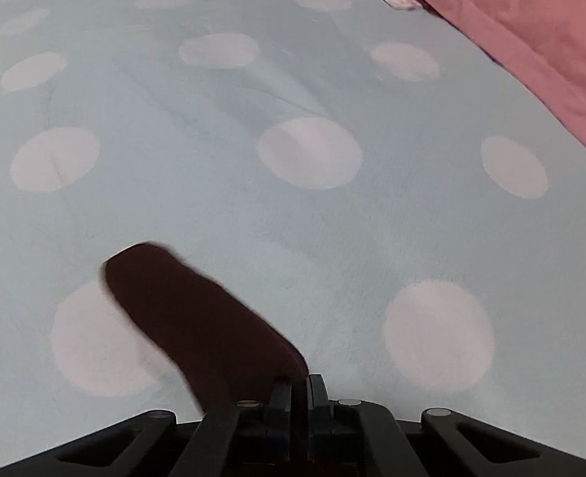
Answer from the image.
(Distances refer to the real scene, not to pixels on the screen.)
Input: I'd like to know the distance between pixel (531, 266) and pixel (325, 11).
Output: 35.0 cm
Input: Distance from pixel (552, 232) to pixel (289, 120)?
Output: 22.7 cm
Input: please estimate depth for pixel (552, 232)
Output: 28.2 cm
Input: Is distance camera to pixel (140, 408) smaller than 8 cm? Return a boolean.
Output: false
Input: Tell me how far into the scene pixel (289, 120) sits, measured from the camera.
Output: 30.4 cm
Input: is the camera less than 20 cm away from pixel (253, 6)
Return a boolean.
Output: false
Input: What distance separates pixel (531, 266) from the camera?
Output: 26.0 cm
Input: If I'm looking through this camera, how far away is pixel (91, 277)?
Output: 21.8 cm
